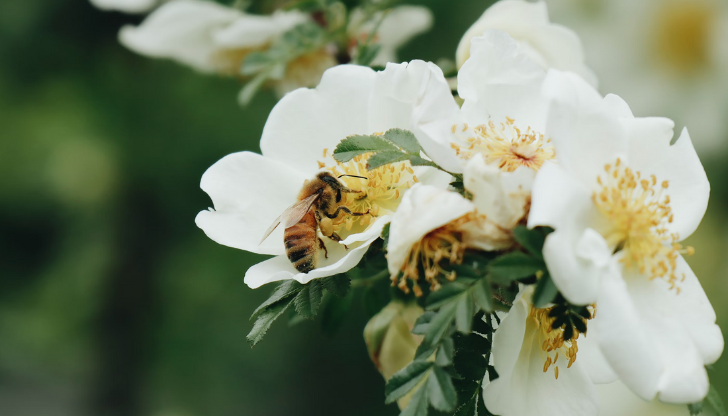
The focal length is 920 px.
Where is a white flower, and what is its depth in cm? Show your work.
Pixel: (310, 155)
Edges: (226, 245), (434, 65)
Span in pixels = sqrt((434 - 226)^2 + (245 - 65)^2) = 275 px
Real span ≈ 4.1 cm
Distance from the camera = focal length * real span / span in pixels = 920 * 4.1 / 275 = 13.7 cm
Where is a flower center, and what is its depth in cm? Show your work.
Pixel: (640, 221)
Edges: (609, 165), (678, 291)
Span in pixels = sqrt((678 - 609)^2 + (291 - 165)^2) = 144 px
Real span ≈ 1.8 cm
Distance from the camera = focal length * real span / span in pixels = 920 * 1.8 / 144 = 11.5 cm
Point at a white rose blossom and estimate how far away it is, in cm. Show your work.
Pixel: (627, 238)
Edges: (578, 78), (677, 401)
Span in pixels = sqrt((677 - 578)^2 + (401 - 78)^2) = 338 px
Real span ≈ 4.1 cm
Distance from the camera = focal length * real span / span in pixels = 920 * 4.1 / 338 = 11.2 cm
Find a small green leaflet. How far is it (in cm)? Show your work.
Pixel: (382, 148)
Edges: (336, 148), (421, 150)
Span in pixels = sqrt((421 - 336)^2 + (150 - 148)^2) = 85 px
Real span ≈ 1.1 cm
Distance from the camera = focal length * real span / span in pixels = 920 * 1.1 / 85 = 11.9 cm
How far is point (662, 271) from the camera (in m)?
0.11
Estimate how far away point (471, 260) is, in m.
0.11
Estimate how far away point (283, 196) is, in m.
0.14
